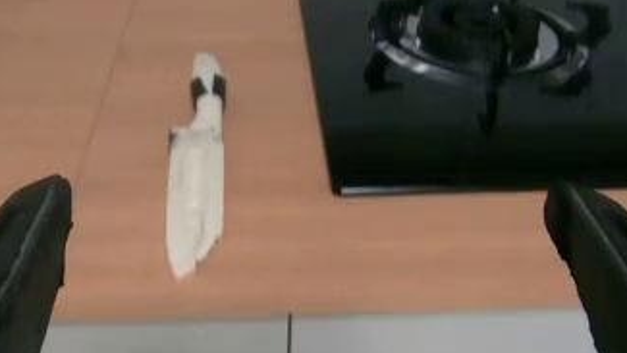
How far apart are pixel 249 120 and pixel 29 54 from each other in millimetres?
236

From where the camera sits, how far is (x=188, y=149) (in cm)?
45.6

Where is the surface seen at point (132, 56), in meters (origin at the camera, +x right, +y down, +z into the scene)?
(-0.170, -0.111, 0.578)

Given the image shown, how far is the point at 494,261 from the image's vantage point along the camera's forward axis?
0.414 m

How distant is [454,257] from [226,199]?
0.159 metres

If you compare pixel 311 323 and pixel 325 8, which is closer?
pixel 311 323

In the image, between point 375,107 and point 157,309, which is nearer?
point 157,309

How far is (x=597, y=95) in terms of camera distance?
0.554 meters

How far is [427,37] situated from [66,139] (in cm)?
34.0

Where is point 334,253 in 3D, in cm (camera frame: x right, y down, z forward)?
(1.3, 5.1, 40.8)

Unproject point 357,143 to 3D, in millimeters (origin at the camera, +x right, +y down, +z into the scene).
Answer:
(33, -25, 489)

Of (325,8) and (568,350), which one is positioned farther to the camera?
(325,8)

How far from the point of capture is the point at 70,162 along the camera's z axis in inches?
18.14

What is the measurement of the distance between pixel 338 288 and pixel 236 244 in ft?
0.238

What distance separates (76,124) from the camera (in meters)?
0.499

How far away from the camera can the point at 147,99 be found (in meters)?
0.527

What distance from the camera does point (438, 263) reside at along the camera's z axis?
1.340ft

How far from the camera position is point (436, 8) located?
2.084 feet

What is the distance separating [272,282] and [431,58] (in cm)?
28.9

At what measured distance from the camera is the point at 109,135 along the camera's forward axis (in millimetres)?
487

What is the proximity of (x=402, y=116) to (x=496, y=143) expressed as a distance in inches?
3.01
